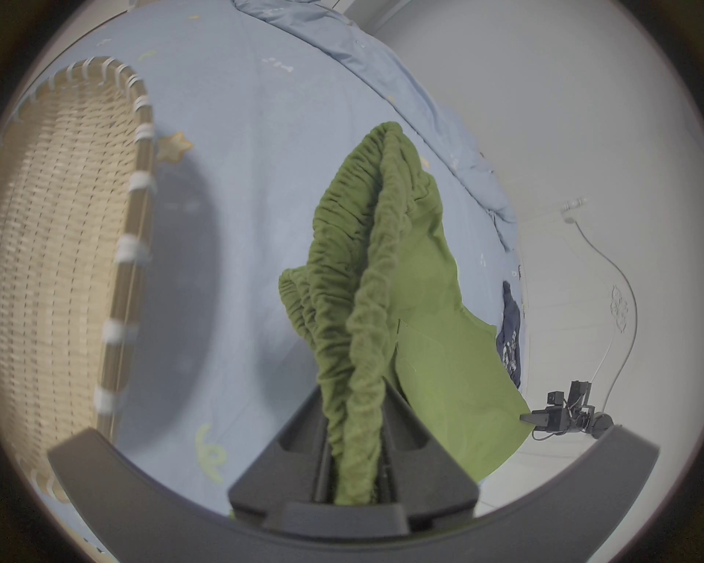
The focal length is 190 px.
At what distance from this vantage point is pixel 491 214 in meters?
0.652

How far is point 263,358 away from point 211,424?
63mm

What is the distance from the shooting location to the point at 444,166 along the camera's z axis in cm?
43.3

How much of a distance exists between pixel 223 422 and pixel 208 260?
0.116 metres

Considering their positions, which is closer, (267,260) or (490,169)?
(267,260)

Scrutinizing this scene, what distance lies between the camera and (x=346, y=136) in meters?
0.220

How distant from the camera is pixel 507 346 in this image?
20.49 inches

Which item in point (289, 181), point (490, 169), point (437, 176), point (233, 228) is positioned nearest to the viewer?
point (233, 228)

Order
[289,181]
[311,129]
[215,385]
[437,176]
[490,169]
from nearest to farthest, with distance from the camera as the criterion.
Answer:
[215,385] < [289,181] < [311,129] < [437,176] < [490,169]

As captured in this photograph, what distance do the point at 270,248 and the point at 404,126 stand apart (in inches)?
16.77

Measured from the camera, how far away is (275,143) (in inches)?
6.15

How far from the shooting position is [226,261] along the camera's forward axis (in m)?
0.120

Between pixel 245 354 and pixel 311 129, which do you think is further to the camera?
pixel 311 129

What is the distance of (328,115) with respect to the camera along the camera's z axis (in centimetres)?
20.9

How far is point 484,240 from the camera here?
20.09 inches

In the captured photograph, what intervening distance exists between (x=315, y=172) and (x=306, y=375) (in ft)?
0.638

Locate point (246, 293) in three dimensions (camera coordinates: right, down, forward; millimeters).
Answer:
(-76, 9, 126)

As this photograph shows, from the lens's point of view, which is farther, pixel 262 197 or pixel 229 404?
pixel 262 197

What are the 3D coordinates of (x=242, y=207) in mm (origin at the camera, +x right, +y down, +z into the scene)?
(-87, -59, 132)

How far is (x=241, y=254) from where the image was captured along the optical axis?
12.7 cm

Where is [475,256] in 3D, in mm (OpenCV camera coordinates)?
(306, -63, 418)

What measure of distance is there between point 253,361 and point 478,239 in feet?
1.896

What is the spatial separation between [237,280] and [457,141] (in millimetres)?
639
